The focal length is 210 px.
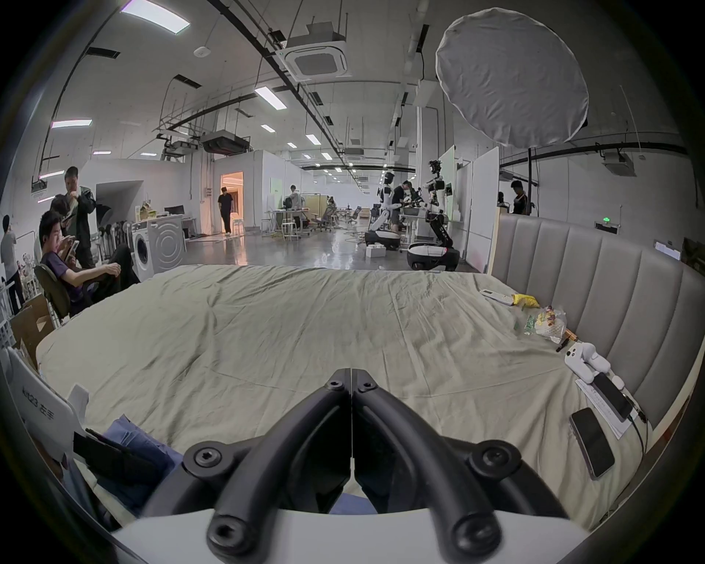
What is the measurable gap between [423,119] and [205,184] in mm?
7428

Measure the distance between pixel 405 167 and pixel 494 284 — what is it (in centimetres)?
689.2

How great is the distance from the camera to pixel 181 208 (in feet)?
16.915

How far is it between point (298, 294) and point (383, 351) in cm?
40.3

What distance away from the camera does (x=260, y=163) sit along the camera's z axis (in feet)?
19.265

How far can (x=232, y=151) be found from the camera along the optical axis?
545.8 centimetres

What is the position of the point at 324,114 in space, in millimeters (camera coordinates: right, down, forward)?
(-994, -5954, 5826)

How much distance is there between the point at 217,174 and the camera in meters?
5.921

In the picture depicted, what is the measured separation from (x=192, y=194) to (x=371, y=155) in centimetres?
662.0

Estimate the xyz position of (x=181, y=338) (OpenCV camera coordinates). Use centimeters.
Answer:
(-44.4, 14.7, 41.1)

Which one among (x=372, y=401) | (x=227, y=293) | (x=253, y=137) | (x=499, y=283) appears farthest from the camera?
(x=253, y=137)

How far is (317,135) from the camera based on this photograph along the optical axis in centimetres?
621.5

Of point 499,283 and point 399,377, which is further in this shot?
point 499,283

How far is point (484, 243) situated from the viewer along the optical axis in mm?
2474

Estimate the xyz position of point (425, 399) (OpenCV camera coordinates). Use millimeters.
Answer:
(127, 205, 312)

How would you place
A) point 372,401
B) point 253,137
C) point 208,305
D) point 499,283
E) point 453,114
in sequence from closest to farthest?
1. point 372,401
2. point 208,305
3. point 499,283
4. point 453,114
5. point 253,137

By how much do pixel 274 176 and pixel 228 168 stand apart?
1783 millimetres

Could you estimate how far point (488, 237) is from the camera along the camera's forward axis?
2.352m

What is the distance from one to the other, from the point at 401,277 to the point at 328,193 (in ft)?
21.970

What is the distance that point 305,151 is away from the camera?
6.739 metres

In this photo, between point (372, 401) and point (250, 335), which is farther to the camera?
point (250, 335)

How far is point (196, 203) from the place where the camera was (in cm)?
556.0

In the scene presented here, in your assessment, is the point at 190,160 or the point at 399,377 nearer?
the point at 399,377
